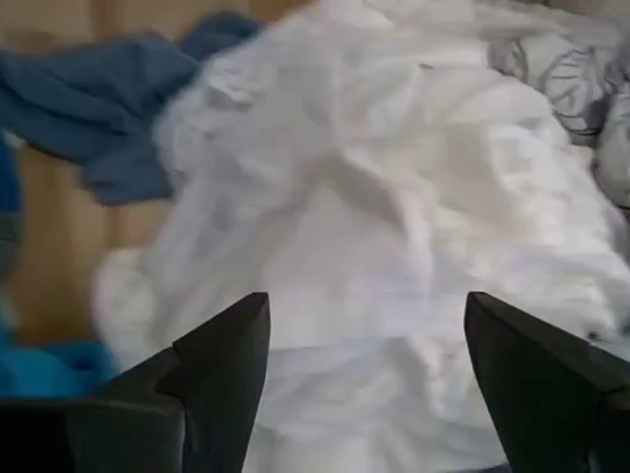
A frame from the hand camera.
In the tool frame, the up-or-down offset from the tool line to the blue cloth at (79, 99) is 5 cm up.
Along the gripper's pointing direction, the white garment at (391, 192) lies ahead of the fingertips by 6 cm.
Looking down the gripper's axis, the fingertips are behind the blue cloth at (79, 99) by 13 cm.
The lateral offset of the blue cloth at (79, 99) from the gripper fingertips is 13 cm left.
The white garment at (391, 192) is positioned to the gripper's right.
